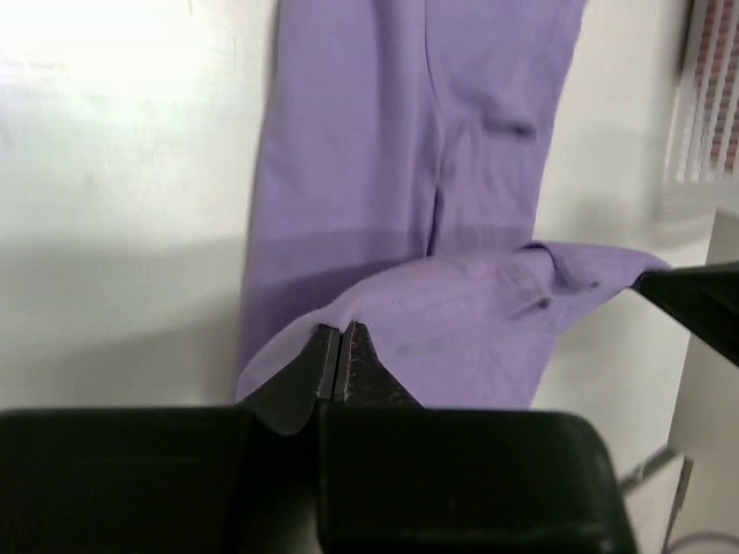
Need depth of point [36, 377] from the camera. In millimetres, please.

Around 177 millimetres.

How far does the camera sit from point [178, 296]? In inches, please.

Around 8.0 inches.

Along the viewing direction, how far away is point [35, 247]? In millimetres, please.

Around 167 millimetres.

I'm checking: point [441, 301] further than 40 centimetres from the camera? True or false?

False.

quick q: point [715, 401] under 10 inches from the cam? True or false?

False.

